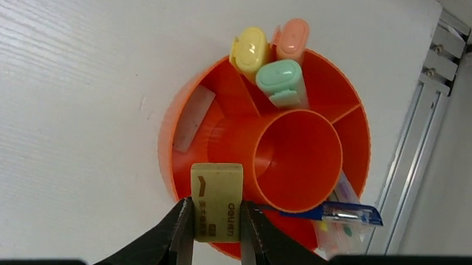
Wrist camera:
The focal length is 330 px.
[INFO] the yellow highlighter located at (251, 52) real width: 2.0 centimeters
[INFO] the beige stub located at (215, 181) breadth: 1.9 centimeters
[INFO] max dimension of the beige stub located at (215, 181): 3.3 centimeters
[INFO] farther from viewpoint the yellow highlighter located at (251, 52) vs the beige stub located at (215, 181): The yellow highlighter
